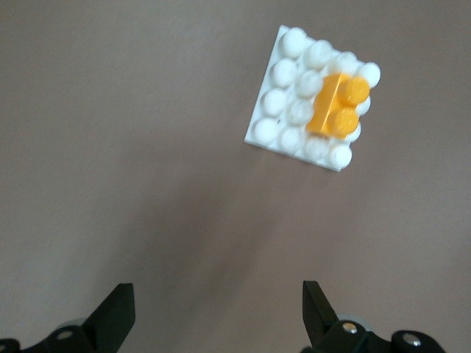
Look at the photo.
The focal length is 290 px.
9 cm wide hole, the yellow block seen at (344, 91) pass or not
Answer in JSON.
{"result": true}
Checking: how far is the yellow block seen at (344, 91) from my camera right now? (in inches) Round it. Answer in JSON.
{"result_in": 11}
